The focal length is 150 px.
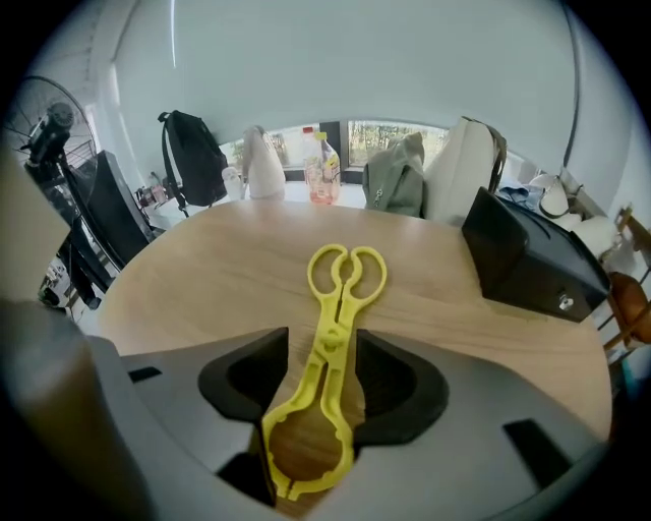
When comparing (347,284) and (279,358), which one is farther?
(347,284)

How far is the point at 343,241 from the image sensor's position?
21.1 cm

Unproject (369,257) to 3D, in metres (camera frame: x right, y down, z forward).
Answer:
(0.057, 0.003, 0.181)

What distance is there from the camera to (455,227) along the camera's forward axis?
0.22 metres

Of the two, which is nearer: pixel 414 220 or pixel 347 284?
pixel 347 284

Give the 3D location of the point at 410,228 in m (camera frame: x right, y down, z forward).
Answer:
(0.140, -0.043, 0.225)

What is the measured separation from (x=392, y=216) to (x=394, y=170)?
10.9cm

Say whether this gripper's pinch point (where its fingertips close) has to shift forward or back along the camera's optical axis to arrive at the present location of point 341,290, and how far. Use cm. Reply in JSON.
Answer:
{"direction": "forward", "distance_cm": 3.8}

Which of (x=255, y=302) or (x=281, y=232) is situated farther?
(x=281, y=232)

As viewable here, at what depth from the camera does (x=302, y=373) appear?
0.324ft

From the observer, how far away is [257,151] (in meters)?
0.37

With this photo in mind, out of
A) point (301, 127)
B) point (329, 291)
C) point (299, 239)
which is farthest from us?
point (301, 127)

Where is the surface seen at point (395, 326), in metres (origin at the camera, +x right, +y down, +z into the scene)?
(0.063, 0.062, 0.120)

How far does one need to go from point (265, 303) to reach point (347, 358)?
0.09 metres

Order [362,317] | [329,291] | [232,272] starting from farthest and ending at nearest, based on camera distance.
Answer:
[232,272], [329,291], [362,317]

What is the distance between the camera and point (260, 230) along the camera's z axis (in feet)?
0.83

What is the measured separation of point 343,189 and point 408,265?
45.7 cm

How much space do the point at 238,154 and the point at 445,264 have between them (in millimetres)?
869

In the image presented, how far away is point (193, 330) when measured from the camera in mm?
124

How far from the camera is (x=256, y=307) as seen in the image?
0.14 m

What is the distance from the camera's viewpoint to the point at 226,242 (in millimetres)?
237

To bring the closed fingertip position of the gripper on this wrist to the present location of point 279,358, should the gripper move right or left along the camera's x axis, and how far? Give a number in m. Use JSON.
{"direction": "left", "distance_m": 0.019}

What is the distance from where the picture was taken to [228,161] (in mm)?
624

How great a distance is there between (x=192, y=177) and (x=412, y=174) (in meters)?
0.79

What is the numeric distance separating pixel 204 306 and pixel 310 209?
0.787 ft

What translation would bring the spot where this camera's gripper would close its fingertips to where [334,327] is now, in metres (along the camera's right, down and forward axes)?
(0.016, 0.005, 0.010)

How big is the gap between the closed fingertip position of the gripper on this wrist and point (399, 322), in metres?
0.08
